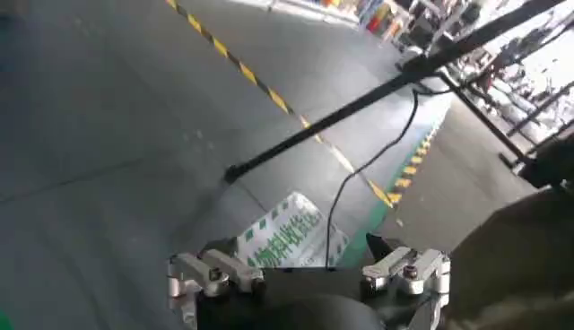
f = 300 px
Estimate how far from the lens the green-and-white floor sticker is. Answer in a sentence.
The camera is 702 mm from the green-and-white floor sticker.
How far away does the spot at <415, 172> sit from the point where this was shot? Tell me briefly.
About 1392 mm from the camera.
